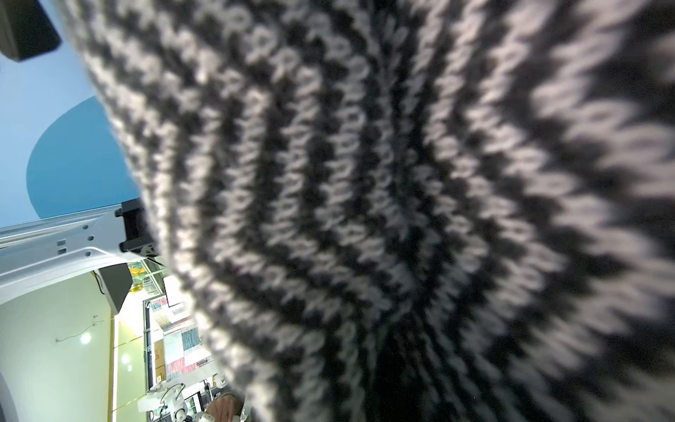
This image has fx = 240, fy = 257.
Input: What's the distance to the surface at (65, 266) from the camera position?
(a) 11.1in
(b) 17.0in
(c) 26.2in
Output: a
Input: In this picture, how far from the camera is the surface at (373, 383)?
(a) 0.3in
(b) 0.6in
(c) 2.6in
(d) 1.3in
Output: c
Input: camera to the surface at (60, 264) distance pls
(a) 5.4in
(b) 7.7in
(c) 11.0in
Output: c
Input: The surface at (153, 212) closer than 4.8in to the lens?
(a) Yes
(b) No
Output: a
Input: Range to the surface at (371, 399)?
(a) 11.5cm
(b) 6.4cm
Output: b
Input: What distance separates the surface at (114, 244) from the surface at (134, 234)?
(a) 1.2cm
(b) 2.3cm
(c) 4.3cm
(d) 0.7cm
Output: b
